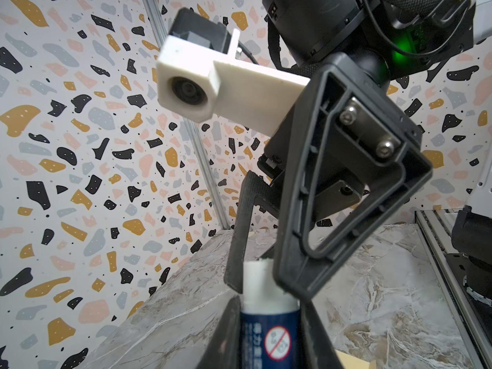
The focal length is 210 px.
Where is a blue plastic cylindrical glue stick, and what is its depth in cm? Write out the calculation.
Location: (270, 311)
Edge pixels: (241, 313), (299, 314)
Apparent span = sqrt((299 - 241)**2 + (314 - 313)**2) = 58 px
True span ~ 2.3 cm
Depth = focal length * true span / apparent span = 210 * 2.3 / 58 = 8.3 cm
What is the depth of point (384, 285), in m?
0.429
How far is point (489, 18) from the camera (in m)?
0.182
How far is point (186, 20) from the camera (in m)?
0.109
